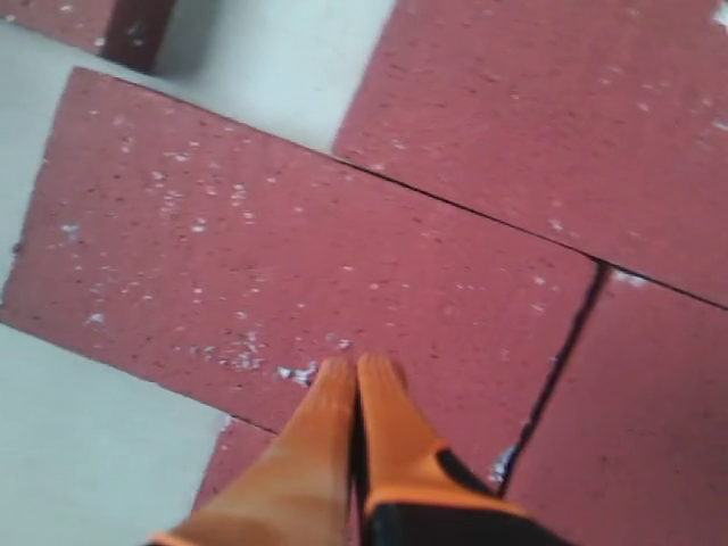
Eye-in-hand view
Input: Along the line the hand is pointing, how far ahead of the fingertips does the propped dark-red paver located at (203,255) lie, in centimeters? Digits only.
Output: 12.7
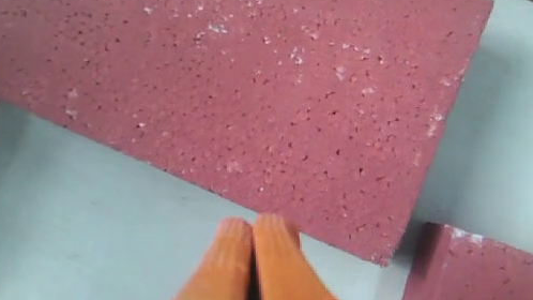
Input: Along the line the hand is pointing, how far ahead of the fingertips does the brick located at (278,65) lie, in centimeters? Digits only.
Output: 11.0
